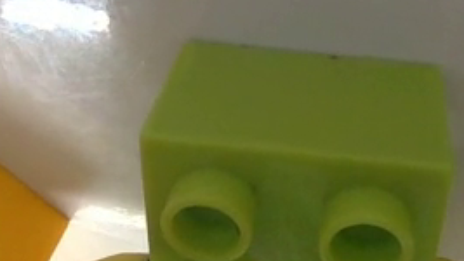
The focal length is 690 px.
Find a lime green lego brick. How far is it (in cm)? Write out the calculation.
Position in the image: (301, 169)
Opposite edges: (150, 249), (435, 249)
Size in pixels = 435 - 150 = 285 px
Physical size ~ 3.2 cm
Distance from the camera = focal length * physical size / size in pixels = 690 * 3.2 / 285 = 7.7 cm
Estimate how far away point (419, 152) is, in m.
0.071
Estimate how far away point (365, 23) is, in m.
0.080
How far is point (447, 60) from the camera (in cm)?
8.1
